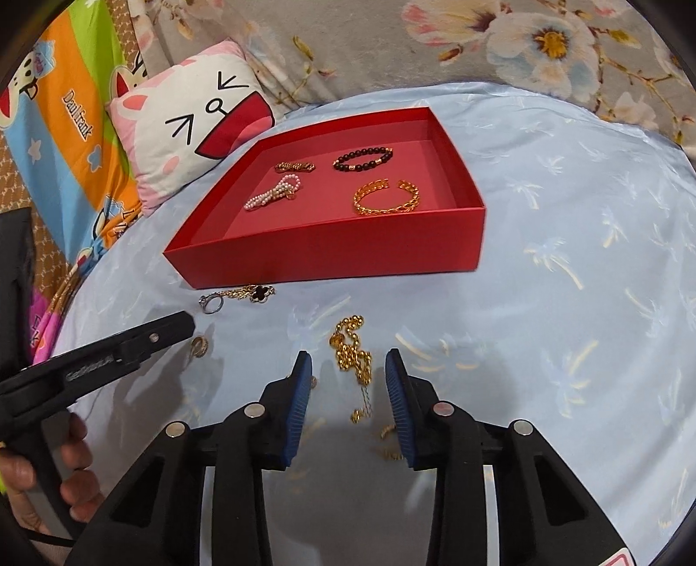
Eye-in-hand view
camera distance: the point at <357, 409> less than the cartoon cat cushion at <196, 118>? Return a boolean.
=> True
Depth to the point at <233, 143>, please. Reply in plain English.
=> The depth is 450 millimetres.
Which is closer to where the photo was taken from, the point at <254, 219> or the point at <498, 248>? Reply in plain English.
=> That would be the point at <498, 248>.
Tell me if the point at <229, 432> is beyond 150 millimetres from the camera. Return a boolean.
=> False
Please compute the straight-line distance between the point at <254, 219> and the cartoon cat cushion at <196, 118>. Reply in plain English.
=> That's roughly 349 millimetres.
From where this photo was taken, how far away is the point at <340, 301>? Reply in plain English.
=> I'd say 177 millimetres.
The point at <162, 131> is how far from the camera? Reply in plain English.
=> Looks like 363 millimetres.
